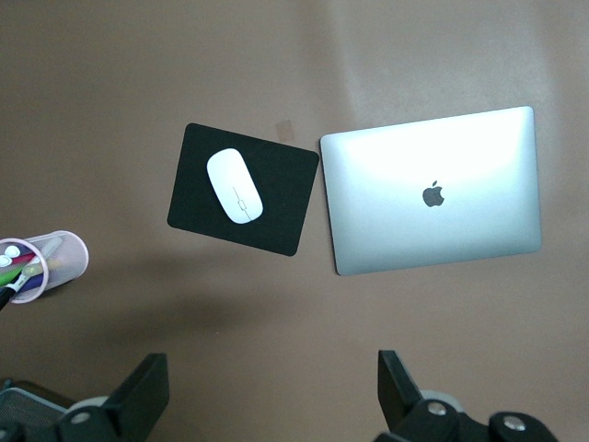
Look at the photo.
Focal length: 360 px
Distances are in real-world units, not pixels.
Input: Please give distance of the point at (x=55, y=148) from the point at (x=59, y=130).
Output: 29 mm
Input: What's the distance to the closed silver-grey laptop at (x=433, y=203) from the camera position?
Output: 520 mm
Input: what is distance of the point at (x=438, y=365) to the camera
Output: 555 mm
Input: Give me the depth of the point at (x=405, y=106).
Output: 512 mm
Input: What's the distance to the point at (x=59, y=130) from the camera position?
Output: 544 mm
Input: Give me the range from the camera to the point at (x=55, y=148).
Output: 548 mm
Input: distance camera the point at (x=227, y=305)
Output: 563 mm
